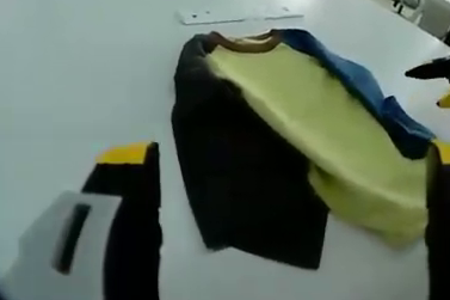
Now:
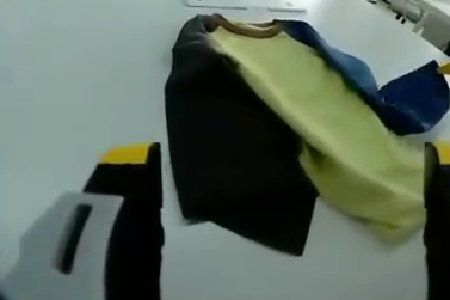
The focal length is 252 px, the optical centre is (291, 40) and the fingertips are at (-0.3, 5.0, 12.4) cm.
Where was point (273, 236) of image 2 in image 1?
[291, 255]
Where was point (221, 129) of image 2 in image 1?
[230, 156]
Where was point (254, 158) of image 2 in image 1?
[265, 182]
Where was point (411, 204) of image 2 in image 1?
[415, 212]
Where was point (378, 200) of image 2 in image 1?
[385, 211]
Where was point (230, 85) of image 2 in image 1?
[234, 110]
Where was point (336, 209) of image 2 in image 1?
[347, 222]
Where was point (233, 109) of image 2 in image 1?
[239, 135]
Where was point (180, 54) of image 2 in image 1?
[182, 83]
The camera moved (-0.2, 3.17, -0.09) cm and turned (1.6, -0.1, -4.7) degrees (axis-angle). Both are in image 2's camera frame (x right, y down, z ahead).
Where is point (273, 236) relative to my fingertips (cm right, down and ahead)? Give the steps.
Same point in image 1: (291, 255)
Lens distortion: too large to triangulate
Depth by eye ≈ 15.0 cm
Right of the camera ≈ -1.4 cm
Down from the camera ≈ 15.2 cm
Offset = (right, down, depth) − fingertips = (-1.4, 15.2, 15.0) − (-0.3, 5.0, 12.4) = (-1.1, 10.2, 2.6) cm
If I closed now, would that point be between the fingertips? no
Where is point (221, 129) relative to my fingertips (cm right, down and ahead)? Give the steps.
Same point in image 1: (230, 156)
Lens distortion: too large to triangulate
Depth by eye ≈ 22.2 cm
Right of the camera ≈ -6.6 cm
Down from the camera ≈ 8.5 cm
Offset = (right, down, depth) − fingertips = (-6.6, 8.5, 22.2) − (-0.3, 5.0, 12.4) = (-6.3, 3.5, 9.8) cm
If I closed now, would that point be between the fingertips? no
